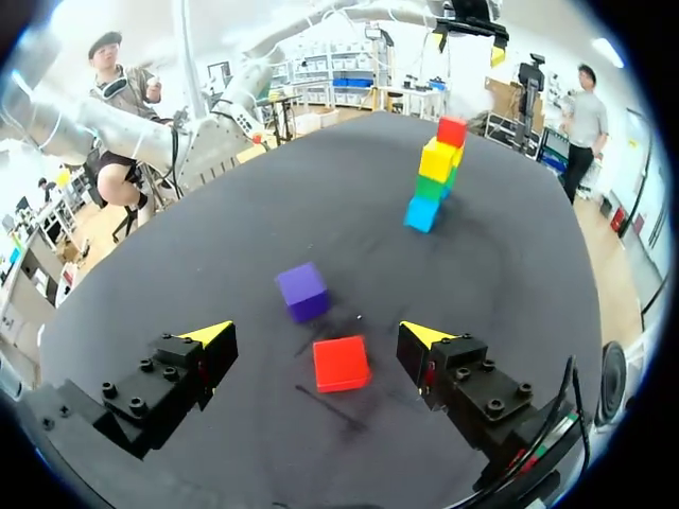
If a robot cleared objects in order of distance from the camera, nearest first, would the yellow cube at (x=437, y=159) be cleared before the red cube at (x=341, y=361)?
no
For a person standing opposite the camera and facing it, which side of the purple cube at (x=300, y=283) is the yellow cube at (x=437, y=159) on from their point of view, left or right?
left
With equal real widths, which would appear wider in the image: the small solid green cube at (x=430, y=190) or the red cube at (x=341, y=361)?
the red cube
Reading the image line by line, starting at the top like a page of text, which of the purple cube at (x=300, y=283) or the small solid green cube at (x=430, y=190) comes later?
the purple cube
Suppose a tracker confused the two and placed the yellow cube at (x=437, y=159) at the purple cube at (x=300, y=283)'s location. In the image, is its error toward the left or right?
left
If a banner gradually covered the image from the top down, which of the purple cube at (x=300, y=283) or the small solid green cube at (x=430, y=190) would be hidden first?
the small solid green cube
